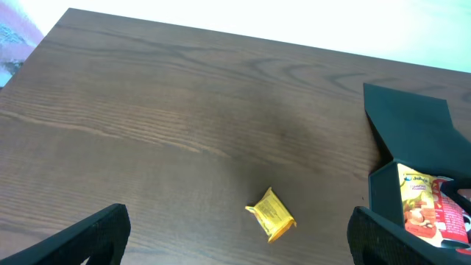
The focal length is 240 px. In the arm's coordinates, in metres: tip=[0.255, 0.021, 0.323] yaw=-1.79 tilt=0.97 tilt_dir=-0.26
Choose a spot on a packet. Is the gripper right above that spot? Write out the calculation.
Packet: at (275, 219)
Going straight down, the gripper lands at: (221, 255)
Error right in the picture: about 0.086 m
Error up in the picture: about 0.052 m
Picture right, in the arm's axes = (cos(yaw), sin(yaw)) = (cos(-1.79), sin(-1.79)) = (-0.217, -0.976)
Picture up, in the arm's axes = (-sin(yaw), cos(yaw)) = (0.976, -0.217)
Move = error right * picture right + error up * picture up = 0.086 * (-0.217, -0.976) + 0.052 * (0.976, -0.217) = (0.032, -0.095) m
Goal = tip + move = (0.255, 0.021) + (0.032, -0.095) = (0.287, -0.074) m
Distance to move = sqrt(0.032^2 + (-0.095)^2) = 0.100 m
Lined up (within 0.02 m)? 0.100 >= 0.02, so no
